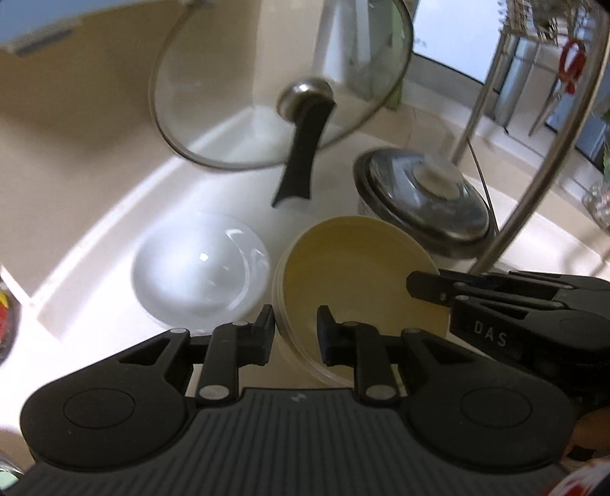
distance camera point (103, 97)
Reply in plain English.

Its depth is about 185 mm.

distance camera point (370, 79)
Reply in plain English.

Its depth is about 394 mm.

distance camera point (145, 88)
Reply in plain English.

Its depth is about 230 mm.

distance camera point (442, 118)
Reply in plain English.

Its depth is about 452 mm.

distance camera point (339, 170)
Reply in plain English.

Its depth is about 464 mm.

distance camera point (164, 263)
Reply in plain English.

Its depth is about 244 mm.

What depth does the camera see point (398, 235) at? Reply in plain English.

Depth: 188 mm.

